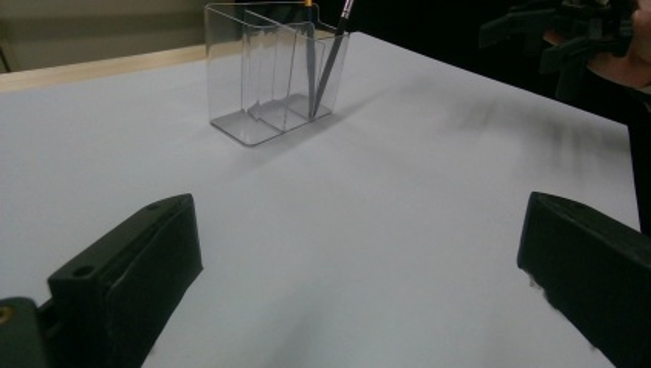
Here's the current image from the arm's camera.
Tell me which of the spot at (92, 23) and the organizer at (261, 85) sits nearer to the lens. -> the organizer at (261, 85)
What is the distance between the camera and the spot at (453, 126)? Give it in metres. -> approx. 0.40 m
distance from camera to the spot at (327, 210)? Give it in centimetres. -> approx. 24 cm
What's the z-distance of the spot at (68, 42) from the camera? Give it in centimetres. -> approx. 124 cm
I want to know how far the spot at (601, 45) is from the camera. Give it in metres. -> approx. 0.30 m
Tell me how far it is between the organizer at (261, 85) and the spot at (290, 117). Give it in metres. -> approx. 0.06 m
